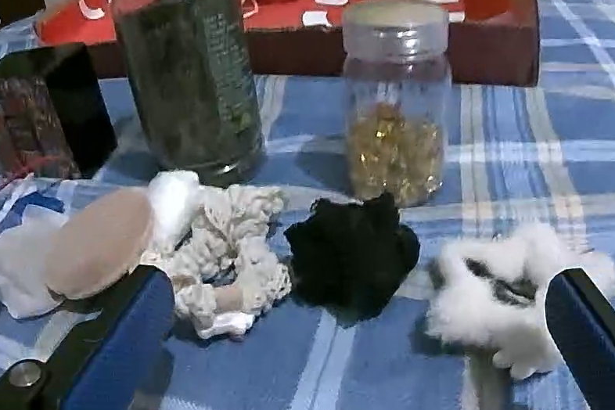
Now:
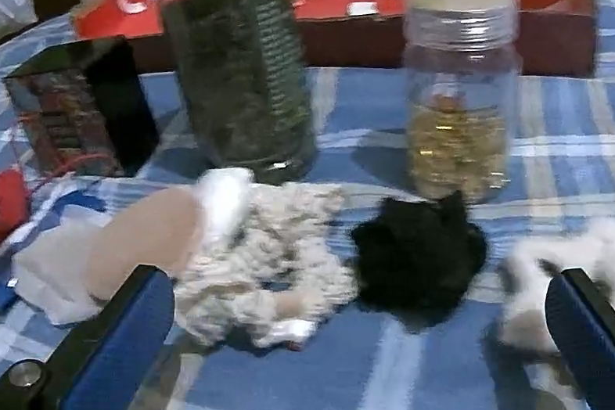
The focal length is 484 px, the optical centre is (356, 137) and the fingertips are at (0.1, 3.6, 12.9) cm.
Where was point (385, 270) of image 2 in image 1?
[319, 268]
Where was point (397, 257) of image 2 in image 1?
[330, 255]
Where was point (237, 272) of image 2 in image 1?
[182, 267]
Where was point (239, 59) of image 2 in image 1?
[189, 68]
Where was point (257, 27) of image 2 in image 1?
[205, 38]
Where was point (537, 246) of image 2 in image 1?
[468, 246]
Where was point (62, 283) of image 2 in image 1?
[23, 279]
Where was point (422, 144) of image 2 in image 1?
[360, 150]
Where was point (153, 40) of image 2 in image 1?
[111, 47]
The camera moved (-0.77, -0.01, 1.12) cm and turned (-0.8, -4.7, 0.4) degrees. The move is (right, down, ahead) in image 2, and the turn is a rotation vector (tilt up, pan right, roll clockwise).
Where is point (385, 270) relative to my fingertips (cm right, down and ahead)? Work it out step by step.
Same point in image 1: (319, 268)
Lens distortion: too large to triangulate
Depth ≈ 14.5 cm
Right of the camera = (x − centre x) × depth ÷ focal length = (385 − 356) × 14.5 ÷ 484 = 0.9 cm
Down from the camera = (y − centre y) × depth ÷ focal length = (270 − 137) × 14.5 ÷ 484 = 4.0 cm
Offset = (right, down, depth) − fingertips = (0.9, 4.0, 14.5) − (0.1, 3.6, 12.9) = (0.8, 0.4, 1.6) cm
Between the fingers? maybe
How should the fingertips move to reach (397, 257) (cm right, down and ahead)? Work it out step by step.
Same point in image 1: (330, 255)
Lens distortion: small
Corrected for the turn = (330, 255) rotated by (0.8, 4.7, -0.4) degrees = (371, 248)
Disparity in x = 371 − 397 = -26 px
Pixels from centre = 371 − 356 = 15 px
Depth = (focal length × move right − pixels from centre × move ahead) ÷ disparity = (484 × (-0.77) − 15 × 1.12) ÷ (-26) = (-372.68 − 16.8) ÷ (-26) = -389.48 ÷ (-26) = 15.0 cm
Right of the camera = (x − centre x) × depth ÷ focal length = (397 − 356) × 15.0 ÷ 484 = 1.3 cm
Down from the camera = (y − centre y) × depth ÷ focal length = (257 − 137) × 15.0 ÷ 484 = 3.7 cm
Offset = (right, down, depth) − fingertips = (1.3, 3.7, 15.0) − (0.1, 3.6, 12.9) = (1.2, 0.1, 2.1) cm
Between the fingers? no
